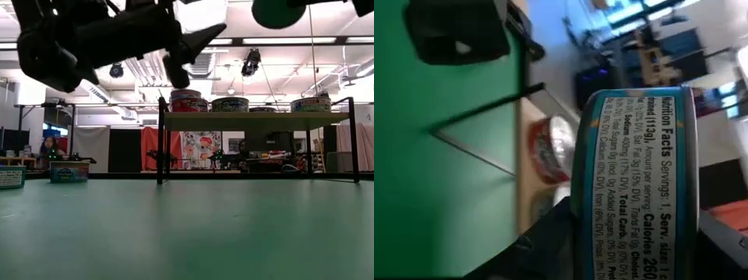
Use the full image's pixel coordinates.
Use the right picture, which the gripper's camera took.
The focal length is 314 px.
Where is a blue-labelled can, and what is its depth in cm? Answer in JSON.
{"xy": [631, 194], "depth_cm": 8.2}
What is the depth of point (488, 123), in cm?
54.0
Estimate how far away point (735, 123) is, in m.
4.806
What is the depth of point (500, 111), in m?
0.585
